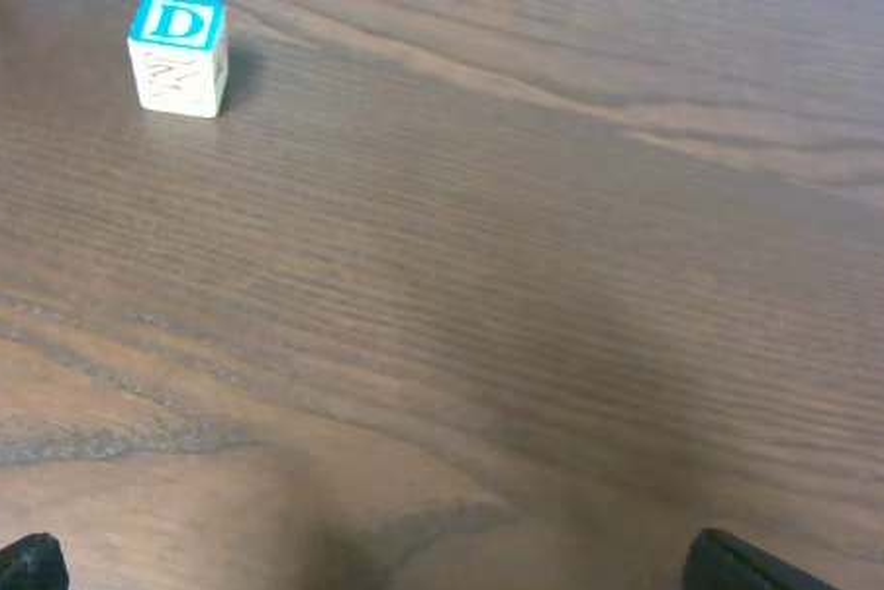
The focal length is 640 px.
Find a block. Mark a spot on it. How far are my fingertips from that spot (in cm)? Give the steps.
Where the fingertips would meet: at (365, 583), depth: about 9.5 cm
Block: at (179, 40), depth: about 22.3 cm
Forward = object depth - fingertip depth = 22.3 - 9.5 = 12.8 cm
Right of the fingertips: about -6.6 cm
Down from the fingertips: about -14.4 cm
Total distance = sqrt(forward^2 + right^2 + down^2) = sqrt(12.8^2 + (-6.6)^2 + (-14.4)^2) = 20.4 cm
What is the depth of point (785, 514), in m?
0.203
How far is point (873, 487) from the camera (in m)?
0.212
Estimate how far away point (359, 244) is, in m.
0.230
